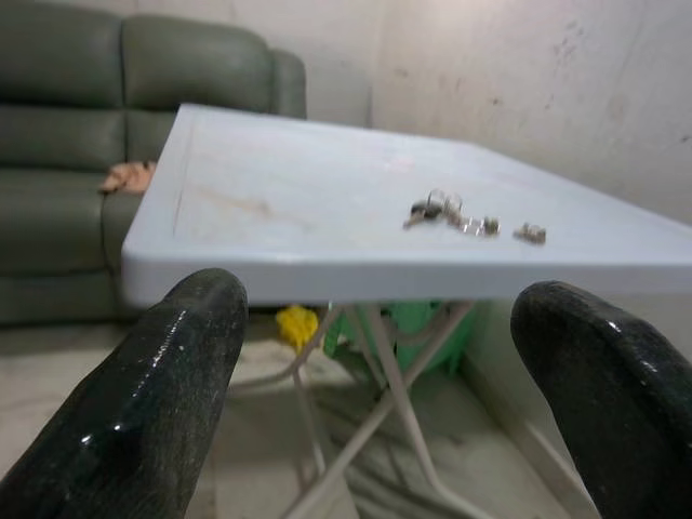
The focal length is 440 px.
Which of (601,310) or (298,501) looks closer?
(601,310)

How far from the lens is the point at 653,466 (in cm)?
6.1

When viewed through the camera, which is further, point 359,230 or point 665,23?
point 665,23

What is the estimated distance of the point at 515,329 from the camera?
0.338ft

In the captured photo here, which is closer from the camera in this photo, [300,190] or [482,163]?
[300,190]

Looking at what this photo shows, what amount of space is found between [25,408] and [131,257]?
953 mm

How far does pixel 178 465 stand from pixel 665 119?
1.055 m

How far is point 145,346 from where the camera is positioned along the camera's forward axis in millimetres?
66

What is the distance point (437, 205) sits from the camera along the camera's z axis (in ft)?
1.698

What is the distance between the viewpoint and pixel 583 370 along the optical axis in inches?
3.03

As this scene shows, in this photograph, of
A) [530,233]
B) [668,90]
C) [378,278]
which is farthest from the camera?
[668,90]

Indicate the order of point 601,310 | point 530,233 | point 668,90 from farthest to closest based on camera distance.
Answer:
point 668,90
point 530,233
point 601,310

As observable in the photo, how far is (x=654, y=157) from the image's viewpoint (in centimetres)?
86.2

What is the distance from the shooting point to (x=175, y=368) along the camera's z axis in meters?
0.065

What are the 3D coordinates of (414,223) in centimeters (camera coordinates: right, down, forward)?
(7.2, -3.8, 48.1)

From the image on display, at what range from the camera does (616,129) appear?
931 millimetres

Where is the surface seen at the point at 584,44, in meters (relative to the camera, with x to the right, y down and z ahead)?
(0.545, -0.494, 1.005)

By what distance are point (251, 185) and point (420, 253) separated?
230mm

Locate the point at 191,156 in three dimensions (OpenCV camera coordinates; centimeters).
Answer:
(-21.9, -14.1, 60.4)

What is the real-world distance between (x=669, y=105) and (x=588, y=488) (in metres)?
1.016

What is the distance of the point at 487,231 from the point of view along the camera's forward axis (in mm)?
493

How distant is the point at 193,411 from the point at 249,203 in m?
0.404
